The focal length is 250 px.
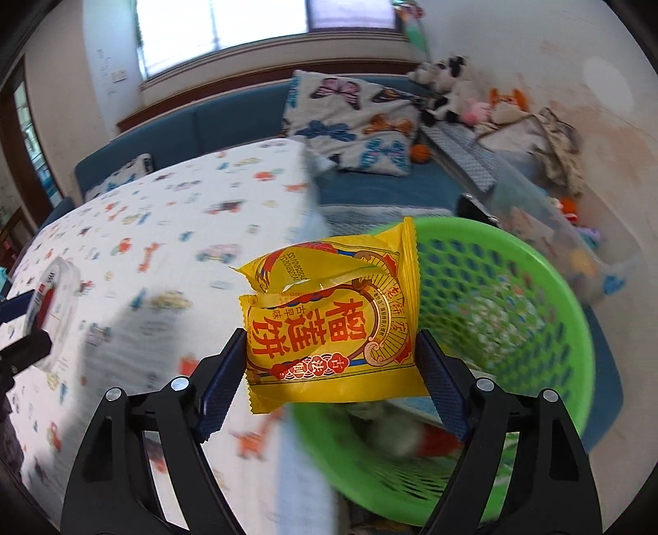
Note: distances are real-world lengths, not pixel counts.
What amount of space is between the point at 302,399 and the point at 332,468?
0.06m

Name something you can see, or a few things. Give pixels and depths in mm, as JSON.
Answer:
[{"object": "torn yellow snack wrapper", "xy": [333, 317], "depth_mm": 107}, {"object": "green basket", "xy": [535, 296], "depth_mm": 203}]

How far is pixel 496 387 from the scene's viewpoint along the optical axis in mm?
64

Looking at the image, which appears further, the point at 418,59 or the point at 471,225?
the point at 418,59

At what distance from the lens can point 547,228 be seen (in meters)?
0.39

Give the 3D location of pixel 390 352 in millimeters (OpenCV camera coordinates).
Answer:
(25, 37, 102)

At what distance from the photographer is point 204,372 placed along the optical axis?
3.02 inches

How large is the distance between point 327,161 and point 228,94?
0.94m

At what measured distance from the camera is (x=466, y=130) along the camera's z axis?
2.529 ft

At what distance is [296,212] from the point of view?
27.6 centimetres

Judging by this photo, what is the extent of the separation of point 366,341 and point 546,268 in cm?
22.0

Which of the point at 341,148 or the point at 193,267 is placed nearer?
the point at 193,267

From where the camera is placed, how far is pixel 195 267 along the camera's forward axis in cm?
23.2

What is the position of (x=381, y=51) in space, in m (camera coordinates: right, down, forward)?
(0.354, -1.519, 1.298)

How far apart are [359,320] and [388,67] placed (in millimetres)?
1556

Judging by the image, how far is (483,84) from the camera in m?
0.72

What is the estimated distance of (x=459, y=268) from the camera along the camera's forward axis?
0.870 feet

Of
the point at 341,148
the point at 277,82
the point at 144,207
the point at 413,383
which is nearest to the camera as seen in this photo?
the point at 413,383
